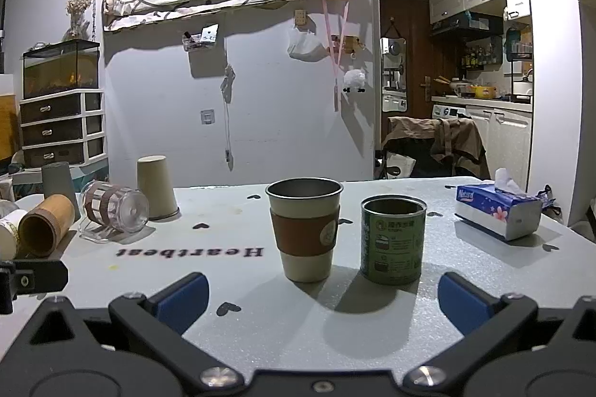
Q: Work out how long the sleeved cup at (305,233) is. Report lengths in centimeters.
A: It comes to about 12.1 cm.
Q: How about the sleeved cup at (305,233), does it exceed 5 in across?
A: no
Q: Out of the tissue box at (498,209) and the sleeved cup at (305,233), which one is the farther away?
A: Probably the tissue box.
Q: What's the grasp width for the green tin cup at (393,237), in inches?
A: 2.7 in, roughly.
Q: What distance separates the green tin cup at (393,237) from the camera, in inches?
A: Somewhere near 14.1 in.
